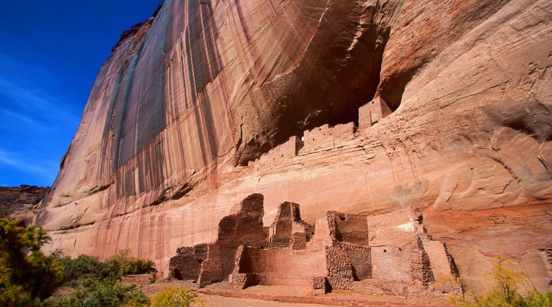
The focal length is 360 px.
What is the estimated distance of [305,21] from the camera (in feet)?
53.4

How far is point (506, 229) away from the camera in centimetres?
930

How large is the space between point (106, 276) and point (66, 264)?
10.3 ft

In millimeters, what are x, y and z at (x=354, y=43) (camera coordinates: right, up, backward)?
(3532, 4945, -16359)

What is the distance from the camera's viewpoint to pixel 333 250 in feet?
37.1

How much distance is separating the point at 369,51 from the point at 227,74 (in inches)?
308

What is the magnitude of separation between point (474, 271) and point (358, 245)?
3.40 meters

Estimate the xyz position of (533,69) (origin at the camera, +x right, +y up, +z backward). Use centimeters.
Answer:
(665, 217, -941)

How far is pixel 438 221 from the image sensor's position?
1083cm

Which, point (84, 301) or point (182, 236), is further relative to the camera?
point (182, 236)

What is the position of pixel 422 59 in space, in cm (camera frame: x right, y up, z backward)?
(541, 345, -1341)

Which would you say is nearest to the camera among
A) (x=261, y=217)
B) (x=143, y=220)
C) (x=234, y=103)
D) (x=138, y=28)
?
(x=261, y=217)

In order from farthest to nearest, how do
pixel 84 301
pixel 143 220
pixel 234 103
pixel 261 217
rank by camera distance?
pixel 143 220 → pixel 234 103 → pixel 261 217 → pixel 84 301

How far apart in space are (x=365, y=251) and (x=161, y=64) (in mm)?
21074

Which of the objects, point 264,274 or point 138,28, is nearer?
point 264,274

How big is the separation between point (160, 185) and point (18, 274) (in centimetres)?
1584

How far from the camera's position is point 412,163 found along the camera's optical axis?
39.4 ft

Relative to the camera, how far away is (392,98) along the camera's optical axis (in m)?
16.1

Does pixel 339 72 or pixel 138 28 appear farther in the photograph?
pixel 138 28

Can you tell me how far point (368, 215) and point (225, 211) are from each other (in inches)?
358

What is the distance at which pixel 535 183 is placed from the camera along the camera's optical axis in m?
9.09

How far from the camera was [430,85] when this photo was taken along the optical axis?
1216 centimetres

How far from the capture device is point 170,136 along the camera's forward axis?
80.1 feet
